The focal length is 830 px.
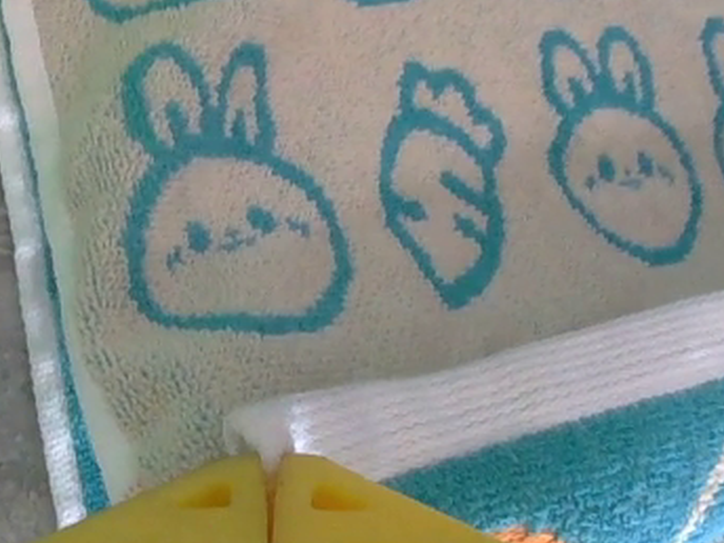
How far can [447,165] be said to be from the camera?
20.1cm

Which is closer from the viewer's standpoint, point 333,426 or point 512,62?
point 333,426

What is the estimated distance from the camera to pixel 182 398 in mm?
165

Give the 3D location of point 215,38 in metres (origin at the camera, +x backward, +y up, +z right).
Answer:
(-0.180, 0.052, -0.033)

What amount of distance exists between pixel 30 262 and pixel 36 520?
5.0cm

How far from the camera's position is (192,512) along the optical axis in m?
0.078

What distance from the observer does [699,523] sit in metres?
0.137

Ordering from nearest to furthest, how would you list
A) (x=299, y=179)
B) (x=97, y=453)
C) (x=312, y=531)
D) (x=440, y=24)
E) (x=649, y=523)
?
(x=312, y=531)
(x=649, y=523)
(x=97, y=453)
(x=299, y=179)
(x=440, y=24)

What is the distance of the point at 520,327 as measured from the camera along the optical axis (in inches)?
7.99

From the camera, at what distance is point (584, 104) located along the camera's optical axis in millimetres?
222

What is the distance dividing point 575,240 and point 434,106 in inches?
1.95

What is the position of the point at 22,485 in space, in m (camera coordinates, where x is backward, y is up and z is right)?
(-0.157, -0.042, -0.066)

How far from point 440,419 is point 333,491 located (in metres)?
0.032

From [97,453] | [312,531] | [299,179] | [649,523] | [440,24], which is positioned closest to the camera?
[312,531]

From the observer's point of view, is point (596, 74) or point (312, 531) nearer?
point (312, 531)

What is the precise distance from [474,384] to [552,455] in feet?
0.048

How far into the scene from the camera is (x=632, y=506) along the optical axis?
12.7 cm

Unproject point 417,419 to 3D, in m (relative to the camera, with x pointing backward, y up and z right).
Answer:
(-0.112, -0.019, 0.007)

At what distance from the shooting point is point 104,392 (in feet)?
0.524

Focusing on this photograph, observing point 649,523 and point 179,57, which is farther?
point 179,57

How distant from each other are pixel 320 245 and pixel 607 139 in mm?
89

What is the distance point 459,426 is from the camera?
115 mm
